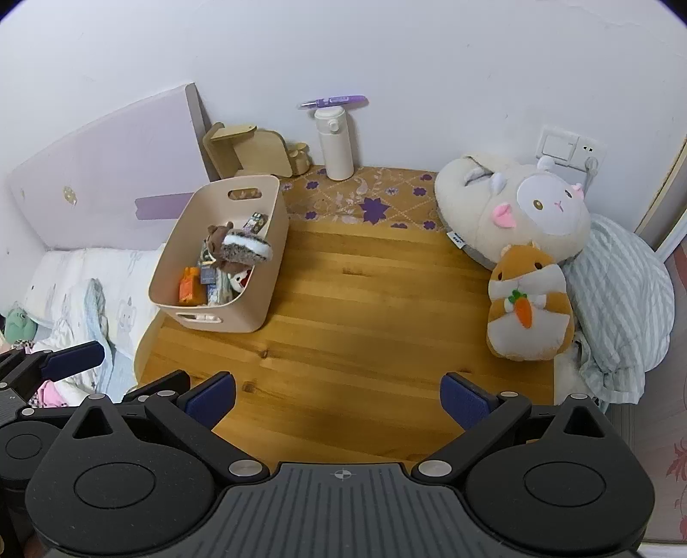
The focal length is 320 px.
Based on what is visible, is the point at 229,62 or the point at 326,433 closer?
the point at 326,433

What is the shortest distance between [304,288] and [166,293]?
10.00 inches

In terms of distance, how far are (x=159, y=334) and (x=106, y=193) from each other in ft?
2.214

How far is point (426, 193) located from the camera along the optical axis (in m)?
0.652

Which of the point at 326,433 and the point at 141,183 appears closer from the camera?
the point at 326,433

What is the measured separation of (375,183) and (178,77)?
554 mm

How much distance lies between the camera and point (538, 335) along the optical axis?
371 mm

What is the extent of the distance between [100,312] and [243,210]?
2.675ft

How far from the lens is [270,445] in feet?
1.431

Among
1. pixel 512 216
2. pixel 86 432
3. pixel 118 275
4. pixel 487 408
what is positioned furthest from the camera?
pixel 118 275

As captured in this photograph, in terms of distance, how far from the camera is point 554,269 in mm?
372

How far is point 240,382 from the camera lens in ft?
1.618

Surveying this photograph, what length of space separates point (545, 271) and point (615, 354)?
0.262m

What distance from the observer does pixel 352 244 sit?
60.5cm

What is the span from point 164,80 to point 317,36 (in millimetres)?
402

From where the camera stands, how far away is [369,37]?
0.439 m

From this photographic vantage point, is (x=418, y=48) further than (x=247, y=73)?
No

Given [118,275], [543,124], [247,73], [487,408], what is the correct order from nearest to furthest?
[487,408] < [543,124] < [247,73] < [118,275]

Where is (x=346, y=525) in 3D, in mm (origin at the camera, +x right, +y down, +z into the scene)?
(0, 37, 43)

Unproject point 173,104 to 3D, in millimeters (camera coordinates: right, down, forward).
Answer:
(-398, -460, 569)

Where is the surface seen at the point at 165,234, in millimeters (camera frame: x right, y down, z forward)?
(-592, -219, 933)

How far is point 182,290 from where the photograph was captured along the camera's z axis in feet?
1.758

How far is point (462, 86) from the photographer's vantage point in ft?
1.589
